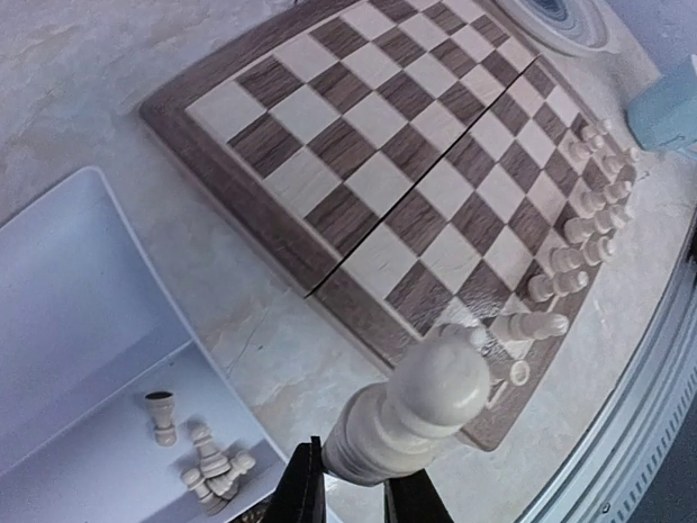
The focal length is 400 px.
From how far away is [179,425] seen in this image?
0.606ft

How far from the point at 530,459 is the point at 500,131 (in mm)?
233

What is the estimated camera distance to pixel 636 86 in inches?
14.99

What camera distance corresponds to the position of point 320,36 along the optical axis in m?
0.230

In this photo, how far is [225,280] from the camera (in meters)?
0.211

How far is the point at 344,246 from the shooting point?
205 mm

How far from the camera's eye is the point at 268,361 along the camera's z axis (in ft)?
0.684

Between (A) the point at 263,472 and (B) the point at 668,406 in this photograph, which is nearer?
(A) the point at 263,472

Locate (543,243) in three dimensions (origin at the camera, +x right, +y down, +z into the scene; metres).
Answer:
(0.130, -0.012, 0.244)

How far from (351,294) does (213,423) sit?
0.332 ft

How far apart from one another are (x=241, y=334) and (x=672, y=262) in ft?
1.406

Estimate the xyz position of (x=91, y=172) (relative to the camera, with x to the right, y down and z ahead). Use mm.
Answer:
(-130, -45, 168)

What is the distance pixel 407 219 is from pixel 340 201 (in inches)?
1.54

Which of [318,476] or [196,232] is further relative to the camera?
[196,232]

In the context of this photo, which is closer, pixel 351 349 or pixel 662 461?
pixel 351 349

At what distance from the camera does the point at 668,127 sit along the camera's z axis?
0.300 m

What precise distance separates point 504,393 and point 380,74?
0.211m

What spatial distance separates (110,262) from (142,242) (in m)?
0.022

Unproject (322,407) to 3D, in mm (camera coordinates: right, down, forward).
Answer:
(-15, 81, 211)

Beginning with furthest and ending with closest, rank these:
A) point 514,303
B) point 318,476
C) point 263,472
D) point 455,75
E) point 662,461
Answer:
point 662,461 → point 455,75 → point 514,303 → point 263,472 → point 318,476

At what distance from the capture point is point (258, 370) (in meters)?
0.206

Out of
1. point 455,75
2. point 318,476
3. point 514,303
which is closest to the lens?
point 318,476

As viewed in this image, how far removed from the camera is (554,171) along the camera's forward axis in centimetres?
26.1
